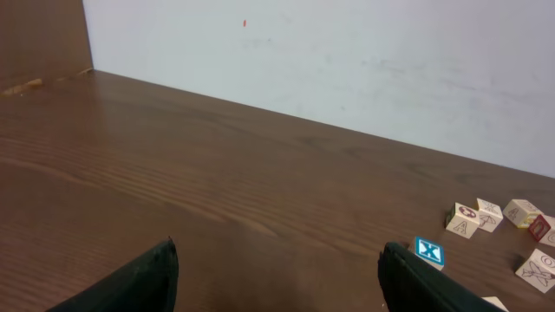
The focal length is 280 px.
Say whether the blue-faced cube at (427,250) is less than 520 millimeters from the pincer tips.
yep
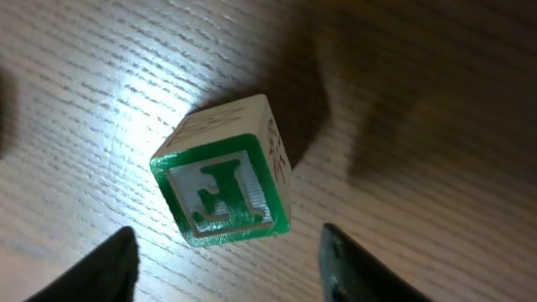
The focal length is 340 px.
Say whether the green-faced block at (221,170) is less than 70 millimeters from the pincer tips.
yep
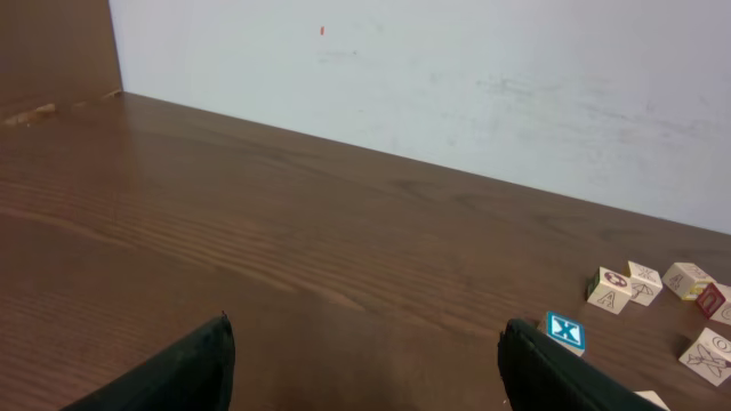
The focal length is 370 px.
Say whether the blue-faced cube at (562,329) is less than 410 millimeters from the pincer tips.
yep
